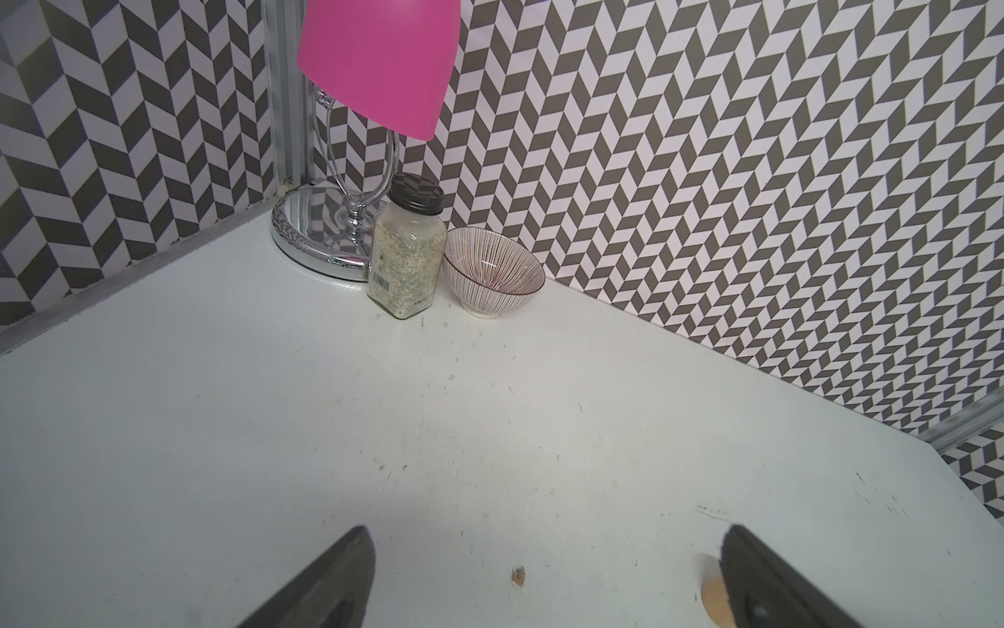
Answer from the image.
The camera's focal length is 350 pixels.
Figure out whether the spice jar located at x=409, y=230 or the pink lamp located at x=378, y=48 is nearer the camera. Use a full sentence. Between the pink lamp located at x=378, y=48 and the spice jar located at x=409, y=230, the lens is nearest to the pink lamp.
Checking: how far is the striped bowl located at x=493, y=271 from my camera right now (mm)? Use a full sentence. The striped bowl located at x=493, y=271 is at a depth of 424 millimeters.
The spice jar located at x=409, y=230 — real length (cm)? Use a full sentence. The real-world length of the spice jar located at x=409, y=230 comes to approximately 12 centimeters.
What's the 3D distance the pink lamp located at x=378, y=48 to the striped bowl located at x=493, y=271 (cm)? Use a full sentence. The distance from the pink lamp located at x=378, y=48 to the striped bowl located at x=493, y=271 is 25 centimeters.
